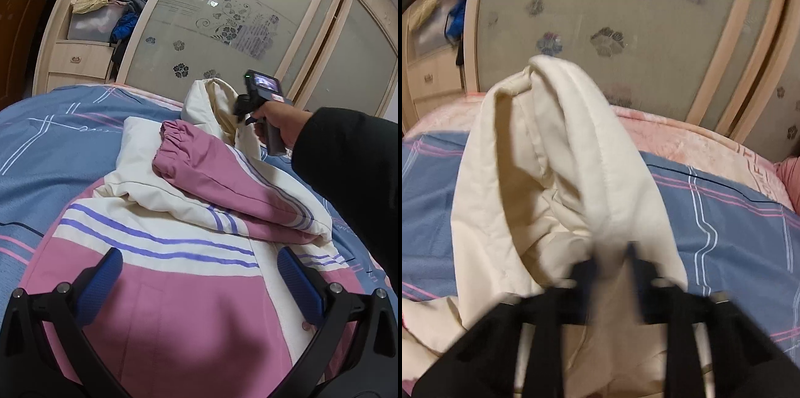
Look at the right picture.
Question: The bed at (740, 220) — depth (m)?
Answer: Looking through the camera, the bed at (740, 220) is about 0.287 metres away.

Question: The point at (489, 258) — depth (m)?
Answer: Looking through the camera, the point at (489, 258) is about 0.130 metres away.

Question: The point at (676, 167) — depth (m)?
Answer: Looking through the camera, the point at (676, 167) is about 0.335 metres away.

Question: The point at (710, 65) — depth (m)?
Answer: Looking through the camera, the point at (710, 65) is about 0.397 metres away.

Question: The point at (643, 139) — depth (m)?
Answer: Looking through the camera, the point at (643, 139) is about 0.389 metres away.

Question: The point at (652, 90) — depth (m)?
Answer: Looking through the camera, the point at (652, 90) is about 0.512 metres away.

